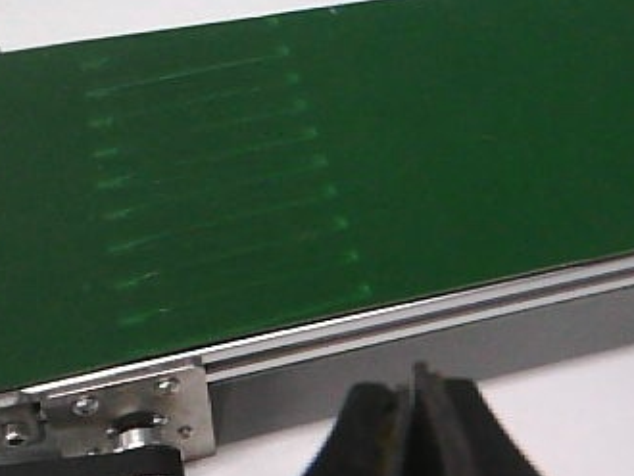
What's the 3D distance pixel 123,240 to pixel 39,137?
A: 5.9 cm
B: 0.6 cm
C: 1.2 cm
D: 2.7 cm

A

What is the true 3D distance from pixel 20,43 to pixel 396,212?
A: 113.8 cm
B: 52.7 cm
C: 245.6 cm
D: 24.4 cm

D

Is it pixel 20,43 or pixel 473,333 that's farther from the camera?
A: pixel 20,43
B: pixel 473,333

A

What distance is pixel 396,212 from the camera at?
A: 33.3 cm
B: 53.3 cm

A

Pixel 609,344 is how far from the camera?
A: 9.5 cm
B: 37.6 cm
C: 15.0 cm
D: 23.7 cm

B

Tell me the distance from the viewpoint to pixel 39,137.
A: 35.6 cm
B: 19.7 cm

A

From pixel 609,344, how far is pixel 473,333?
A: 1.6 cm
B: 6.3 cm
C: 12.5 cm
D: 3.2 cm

B

